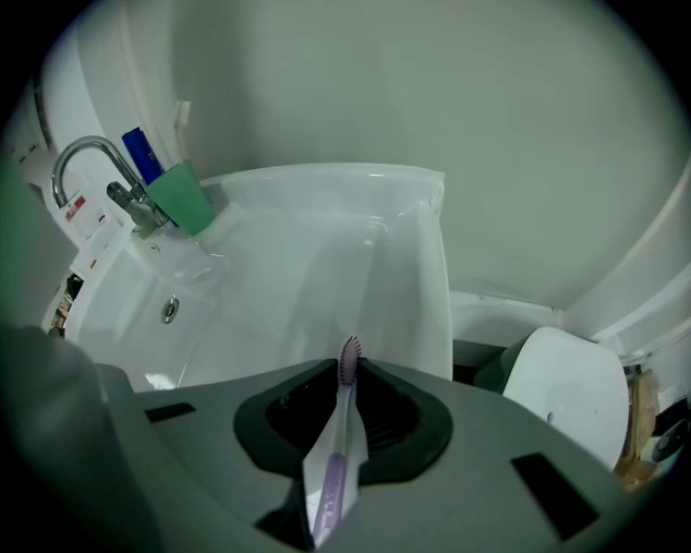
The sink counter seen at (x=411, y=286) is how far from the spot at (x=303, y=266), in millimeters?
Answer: Best guess: 109 millimeters.
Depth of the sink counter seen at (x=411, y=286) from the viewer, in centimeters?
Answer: Depth: 12.6 centimeters.
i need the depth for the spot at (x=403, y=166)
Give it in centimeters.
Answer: 15.5 centimeters.
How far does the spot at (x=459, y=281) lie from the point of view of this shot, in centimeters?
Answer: 42.5 centimeters from the camera.
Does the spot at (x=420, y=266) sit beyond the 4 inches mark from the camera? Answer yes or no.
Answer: Yes.
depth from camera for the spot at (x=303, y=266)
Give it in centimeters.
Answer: Close to 17.1 centimeters.
